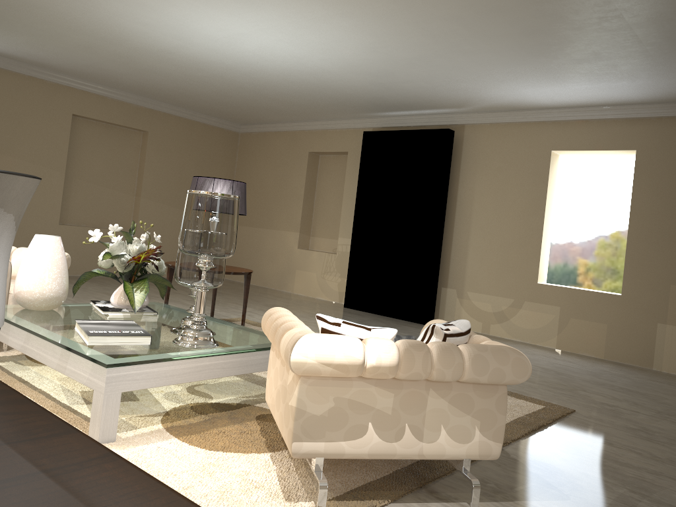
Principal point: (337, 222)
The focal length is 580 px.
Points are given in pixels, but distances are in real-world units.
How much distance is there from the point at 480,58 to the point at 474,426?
3.33 m

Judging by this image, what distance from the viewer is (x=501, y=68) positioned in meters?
4.77

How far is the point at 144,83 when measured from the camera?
22.5 ft

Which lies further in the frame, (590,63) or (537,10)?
(590,63)

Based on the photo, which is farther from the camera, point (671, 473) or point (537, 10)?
point (537, 10)

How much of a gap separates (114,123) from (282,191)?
7.74 ft

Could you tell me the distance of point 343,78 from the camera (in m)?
5.64

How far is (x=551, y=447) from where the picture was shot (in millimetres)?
2721

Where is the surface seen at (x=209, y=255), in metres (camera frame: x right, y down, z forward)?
(-0.56, 0.14, 2.53)

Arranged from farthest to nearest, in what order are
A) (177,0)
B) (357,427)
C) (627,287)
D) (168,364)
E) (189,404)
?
1. (627,287)
2. (177,0)
3. (189,404)
4. (168,364)
5. (357,427)

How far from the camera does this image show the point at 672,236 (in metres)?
5.12

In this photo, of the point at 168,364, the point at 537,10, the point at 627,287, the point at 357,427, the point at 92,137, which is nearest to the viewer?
the point at 357,427

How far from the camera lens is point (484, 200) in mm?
6278

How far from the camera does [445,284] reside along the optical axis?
650 cm

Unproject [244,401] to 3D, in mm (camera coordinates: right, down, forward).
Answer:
(-455, 871, 2845)

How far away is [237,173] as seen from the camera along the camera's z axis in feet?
29.3

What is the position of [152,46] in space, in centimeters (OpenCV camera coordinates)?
(-168, -159, 529)

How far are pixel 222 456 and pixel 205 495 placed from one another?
1.05 ft

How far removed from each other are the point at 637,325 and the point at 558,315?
2.29 feet

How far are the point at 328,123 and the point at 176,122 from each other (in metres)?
2.14

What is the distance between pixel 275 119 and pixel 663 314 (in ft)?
17.5

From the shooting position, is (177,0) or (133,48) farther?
(133,48)

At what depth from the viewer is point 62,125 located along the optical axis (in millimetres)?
6908
